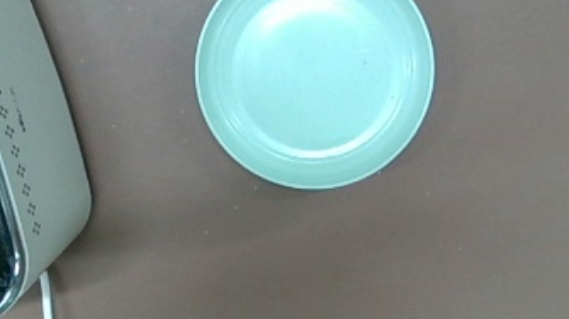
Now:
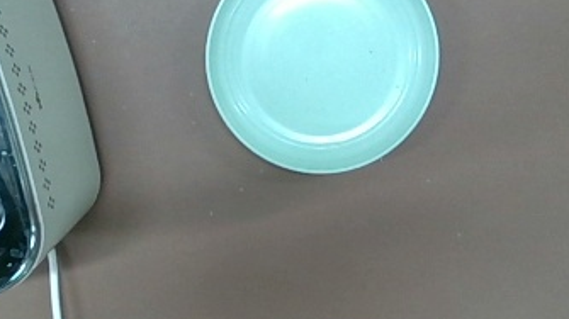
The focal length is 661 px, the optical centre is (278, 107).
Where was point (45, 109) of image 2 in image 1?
[29, 131]
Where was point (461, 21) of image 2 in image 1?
[456, 28]
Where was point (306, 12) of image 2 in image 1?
[297, 24]
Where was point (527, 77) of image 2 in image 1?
[526, 84]
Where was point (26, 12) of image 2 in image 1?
[8, 33]
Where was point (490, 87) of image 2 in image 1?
[488, 95]
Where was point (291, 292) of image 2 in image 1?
[290, 311]
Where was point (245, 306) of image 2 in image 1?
out of view
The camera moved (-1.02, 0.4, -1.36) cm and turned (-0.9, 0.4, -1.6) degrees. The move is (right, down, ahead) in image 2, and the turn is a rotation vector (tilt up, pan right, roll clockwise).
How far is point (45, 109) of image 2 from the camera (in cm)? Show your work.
Match in image 1: (29, 131)
Lens distortion: small
With the camera's turn undone = (29, 131) rotated by (0.9, -0.4, 1.6) degrees = (23, 114)
Parallax in x = 23 - 45 = -22 px
Pixels from centre = 23 - 278 = -255 px
Depth = (focal length * move right - pixels from centre * move ahead) / parallax = (661 * (-1.02) - (-255) * (-1.36)) / (-22) = (-674.22 - 346.8) / (-22) = -1021.02 / (-22) = 46.4 cm
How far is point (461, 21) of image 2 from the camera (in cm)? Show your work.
Match in image 1: (456, 28)
Lens distortion: small
With the camera's turn undone = (456, 28) rotated by (0.9, -0.4, 1.6) degrees = (454, 23)
Parallax in x = 454 - 461 = -7 px, too small to triangulate
Estimated depth ~ 58.4 cm
